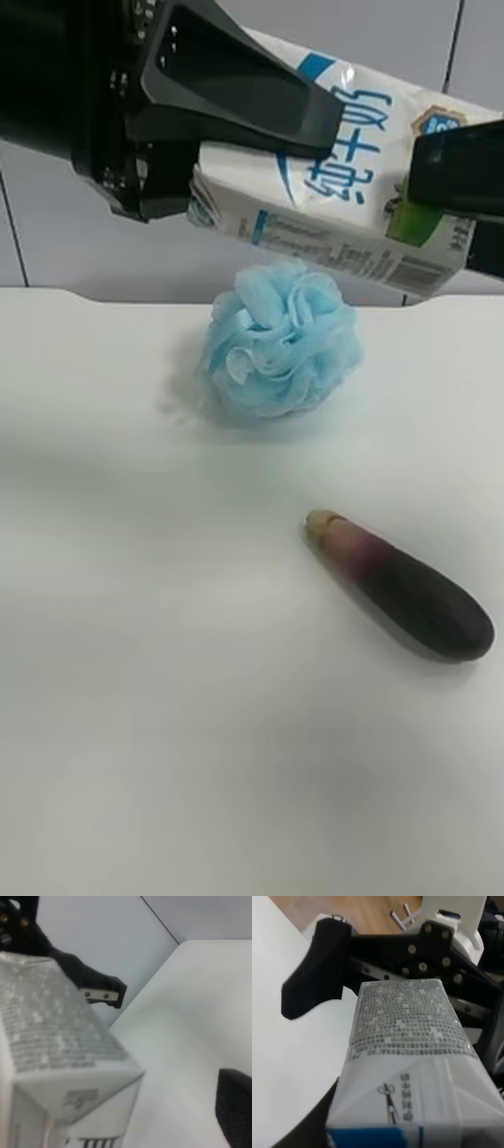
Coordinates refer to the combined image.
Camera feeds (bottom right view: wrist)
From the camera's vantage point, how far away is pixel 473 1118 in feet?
0.226

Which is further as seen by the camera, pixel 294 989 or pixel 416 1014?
pixel 294 989

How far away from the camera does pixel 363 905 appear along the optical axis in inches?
93.74

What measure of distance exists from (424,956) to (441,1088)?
13.7 centimetres

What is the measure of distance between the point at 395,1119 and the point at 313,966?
0.430 feet

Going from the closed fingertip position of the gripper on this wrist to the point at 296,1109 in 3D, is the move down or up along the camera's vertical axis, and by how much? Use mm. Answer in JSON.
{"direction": "down", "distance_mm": 97}

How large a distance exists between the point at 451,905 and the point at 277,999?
372mm

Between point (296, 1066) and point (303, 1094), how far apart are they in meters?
0.043

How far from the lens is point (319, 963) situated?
18.7 cm

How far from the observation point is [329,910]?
6.516 ft

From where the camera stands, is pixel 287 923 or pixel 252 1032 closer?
pixel 252 1032

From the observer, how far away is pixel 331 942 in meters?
0.198

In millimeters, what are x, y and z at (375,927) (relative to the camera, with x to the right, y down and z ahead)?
(-17, -705, 2397)

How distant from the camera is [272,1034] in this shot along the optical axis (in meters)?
0.489

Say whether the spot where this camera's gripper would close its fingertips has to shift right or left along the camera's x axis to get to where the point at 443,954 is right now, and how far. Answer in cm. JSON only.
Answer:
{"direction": "right", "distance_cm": 3.0}

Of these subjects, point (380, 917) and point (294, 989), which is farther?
point (380, 917)

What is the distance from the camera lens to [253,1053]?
44.8 centimetres

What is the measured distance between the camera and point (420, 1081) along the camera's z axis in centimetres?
8.0

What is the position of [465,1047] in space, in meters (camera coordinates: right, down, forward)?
(0.026, 0.008, 0.096)

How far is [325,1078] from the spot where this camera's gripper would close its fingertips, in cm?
43.4

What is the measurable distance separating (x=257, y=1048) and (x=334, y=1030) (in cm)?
17.5

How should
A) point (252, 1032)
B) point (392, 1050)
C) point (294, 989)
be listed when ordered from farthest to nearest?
point (252, 1032), point (294, 989), point (392, 1050)

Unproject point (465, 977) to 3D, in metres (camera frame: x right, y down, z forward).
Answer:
(0.054, -0.027, 0.194)

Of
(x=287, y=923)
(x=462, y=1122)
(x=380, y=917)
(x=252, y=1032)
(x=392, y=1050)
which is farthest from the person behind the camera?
(x=380, y=917)

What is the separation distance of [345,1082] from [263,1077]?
1.295 feet

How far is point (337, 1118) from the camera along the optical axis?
72 millimetres

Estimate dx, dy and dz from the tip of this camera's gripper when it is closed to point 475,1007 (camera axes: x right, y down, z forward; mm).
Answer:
(49, -37, 74)
